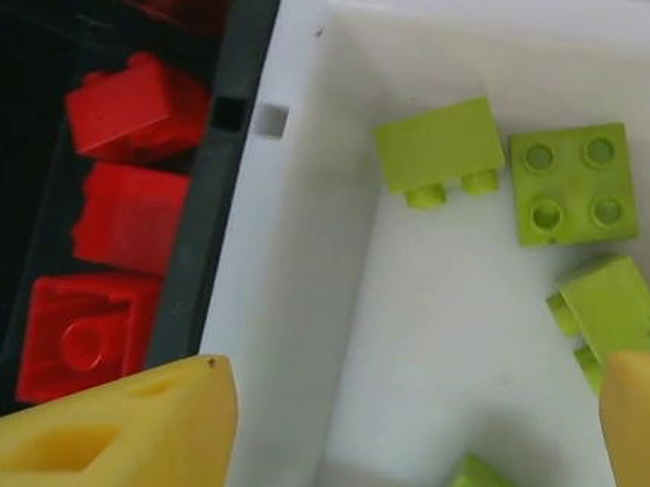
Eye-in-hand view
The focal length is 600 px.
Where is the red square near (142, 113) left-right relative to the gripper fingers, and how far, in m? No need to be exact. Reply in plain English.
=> Roughly 0.08 metres to the left for the red square near (142, 113).
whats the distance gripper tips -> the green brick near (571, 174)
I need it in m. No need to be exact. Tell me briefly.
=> Approximately 0.09 metres.
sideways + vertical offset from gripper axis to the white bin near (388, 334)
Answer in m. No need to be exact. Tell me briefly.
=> Move 0.01 metres to the left and 0.06 metres down.
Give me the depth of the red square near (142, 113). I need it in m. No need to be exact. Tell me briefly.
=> Maybe 0.17 metres.
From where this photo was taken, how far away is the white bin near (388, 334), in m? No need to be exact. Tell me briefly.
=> The depth is 0.18 metres.
